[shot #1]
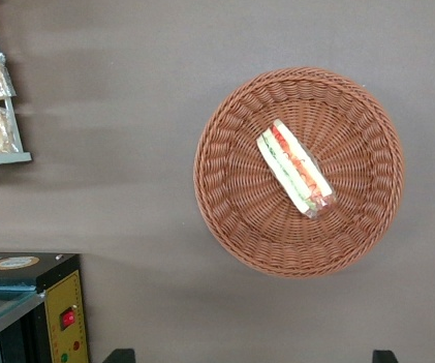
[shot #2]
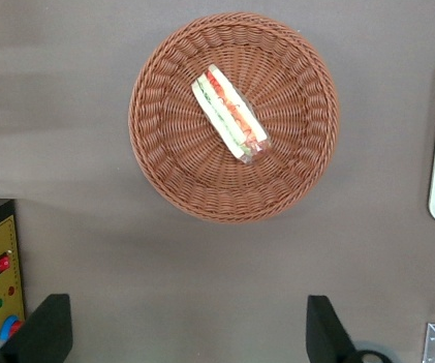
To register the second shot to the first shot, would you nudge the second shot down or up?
down
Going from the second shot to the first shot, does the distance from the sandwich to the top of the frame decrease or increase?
increase
